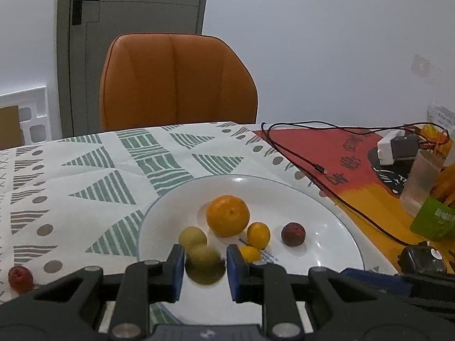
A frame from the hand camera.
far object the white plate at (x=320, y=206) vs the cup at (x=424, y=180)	cup
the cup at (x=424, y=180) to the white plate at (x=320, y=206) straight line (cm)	23
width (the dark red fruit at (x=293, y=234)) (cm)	3
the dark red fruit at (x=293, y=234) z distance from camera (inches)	10
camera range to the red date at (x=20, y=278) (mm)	179
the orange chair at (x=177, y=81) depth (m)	0.73
